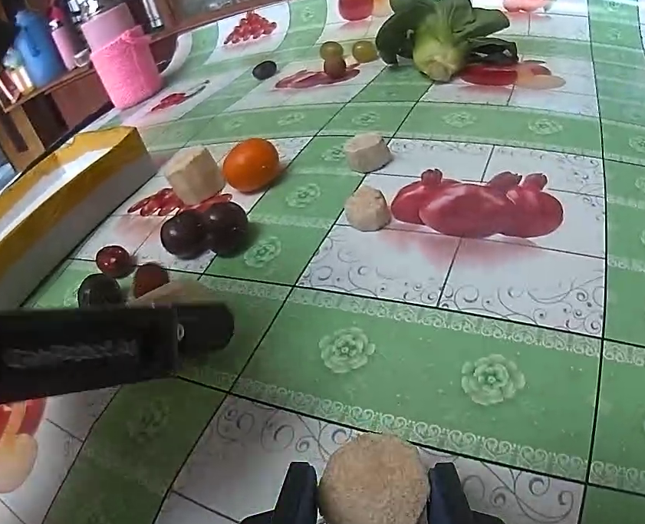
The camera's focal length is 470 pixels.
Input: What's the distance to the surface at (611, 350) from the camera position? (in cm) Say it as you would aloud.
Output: fifteen centimetres
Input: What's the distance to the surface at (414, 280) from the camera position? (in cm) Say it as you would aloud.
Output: twenty centimetres
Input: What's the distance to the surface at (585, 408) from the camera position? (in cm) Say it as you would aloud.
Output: thirteen centimetres
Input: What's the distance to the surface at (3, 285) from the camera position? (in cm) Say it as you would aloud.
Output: twenty-seven centimetres
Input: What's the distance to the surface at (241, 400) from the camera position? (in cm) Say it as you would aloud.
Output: eighteen centimetres
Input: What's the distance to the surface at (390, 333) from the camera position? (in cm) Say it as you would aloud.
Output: eighteen centimetres
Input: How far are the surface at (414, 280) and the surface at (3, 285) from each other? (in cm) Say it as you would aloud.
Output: twenty-six centimetres
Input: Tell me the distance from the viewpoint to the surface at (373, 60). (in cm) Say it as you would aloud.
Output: forty-five centimetres
